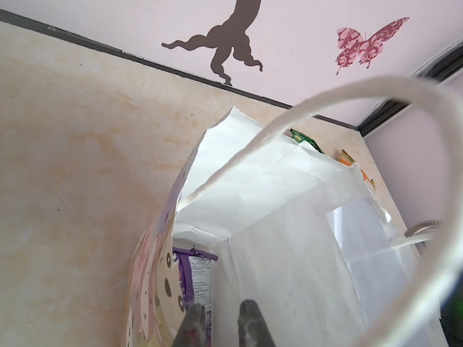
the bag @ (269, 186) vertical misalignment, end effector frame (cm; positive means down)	3.4
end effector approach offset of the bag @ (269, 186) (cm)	14.6
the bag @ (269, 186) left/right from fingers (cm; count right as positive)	4.5
